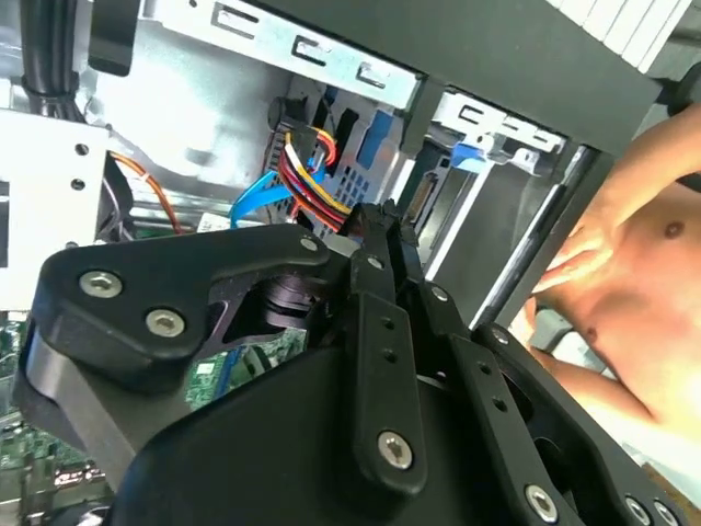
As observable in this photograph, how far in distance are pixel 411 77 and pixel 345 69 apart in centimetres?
2.4

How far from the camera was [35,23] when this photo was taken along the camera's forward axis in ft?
0.356

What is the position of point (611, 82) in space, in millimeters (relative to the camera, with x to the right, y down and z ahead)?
(112, -76, 182)

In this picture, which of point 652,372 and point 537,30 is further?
point 652,372

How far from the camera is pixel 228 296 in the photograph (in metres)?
0.093

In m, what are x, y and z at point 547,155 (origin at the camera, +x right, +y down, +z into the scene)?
(0.094, -0.050, 0.205)

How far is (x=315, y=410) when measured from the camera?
2.83 inches

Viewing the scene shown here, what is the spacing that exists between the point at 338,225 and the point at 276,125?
13.8cm

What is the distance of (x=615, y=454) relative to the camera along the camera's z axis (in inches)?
3.51

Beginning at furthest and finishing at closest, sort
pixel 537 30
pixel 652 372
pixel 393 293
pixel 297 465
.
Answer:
pixel 652 372 > pixel 537 30 > pixel 393 293 > pixel 297 465

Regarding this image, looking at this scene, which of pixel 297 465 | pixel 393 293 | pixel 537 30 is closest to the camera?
pixel 297 465

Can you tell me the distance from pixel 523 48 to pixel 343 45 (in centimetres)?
7.0

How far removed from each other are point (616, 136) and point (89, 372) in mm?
228

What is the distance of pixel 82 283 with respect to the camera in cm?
6.8

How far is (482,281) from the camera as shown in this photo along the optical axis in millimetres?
251

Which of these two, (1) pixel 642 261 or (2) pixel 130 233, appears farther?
(1) pixel 642 261

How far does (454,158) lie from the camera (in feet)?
0.603

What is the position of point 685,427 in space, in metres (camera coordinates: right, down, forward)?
(0.515, 0.255, 0.656)

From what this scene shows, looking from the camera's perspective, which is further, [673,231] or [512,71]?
[673,231]

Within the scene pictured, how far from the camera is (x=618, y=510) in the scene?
75 mm

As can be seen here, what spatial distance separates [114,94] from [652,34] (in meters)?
0.509

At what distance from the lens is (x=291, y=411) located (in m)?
0.070

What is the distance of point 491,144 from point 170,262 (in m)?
0.152
